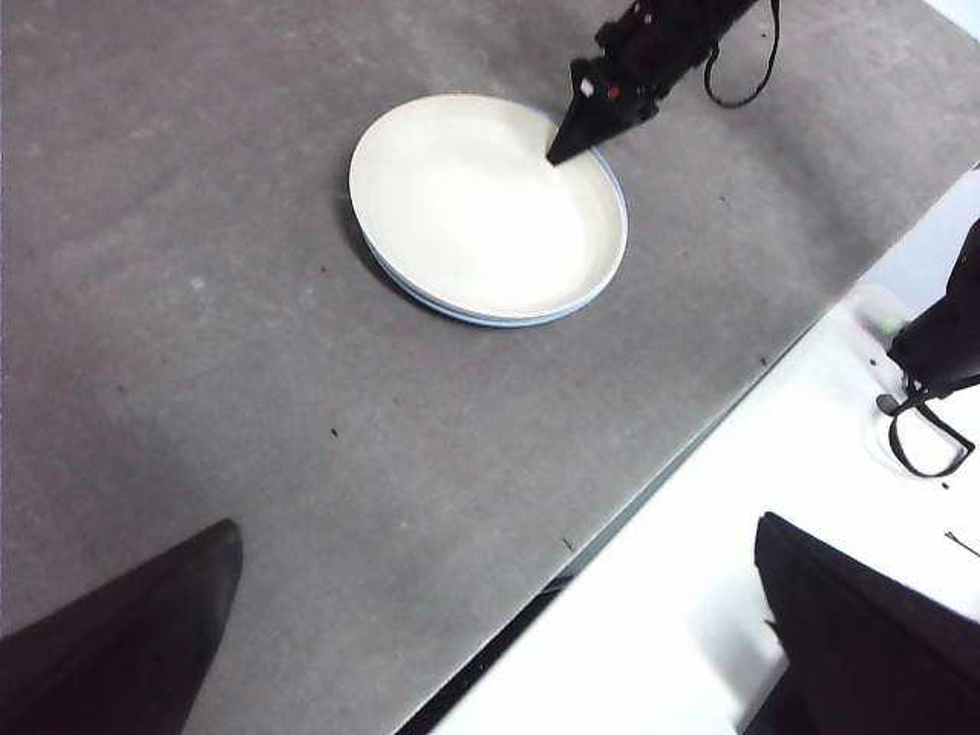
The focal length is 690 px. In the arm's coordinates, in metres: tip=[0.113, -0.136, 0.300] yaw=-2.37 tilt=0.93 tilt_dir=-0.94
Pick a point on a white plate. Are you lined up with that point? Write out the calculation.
White plate: pixel (506, 238)
Where the gripper would land if it went straight down: (402, 711)
Gap right in the image ≈ 0.053 m
Gap up in the image ≈ 0.318 m
Image right, in the arm's axes = (cos(yaw), sin(yaw)) = (cos(-2.37), sin(-2.37)) = (-0.717, -0.697)
Image up, in the arm's axes = (-sin(yaw), cos(yaw)) = (0.697, -0.717)
Move = gap right · image right + gap up · image up = 0.053 · (-0.717, -0.697) + 0.318 · (0.697, -0.717) = (0.184, -0.265) m
Goal = tip + move = (0.113, -0.136) + (0.184, -0.265) = (0.297, -0.401) m
Length of the move = √(0.184² + (-0.265)²) = 0.323 m
Lined up (within 0.02 m)? 0.323 ≥ 0.02, so no
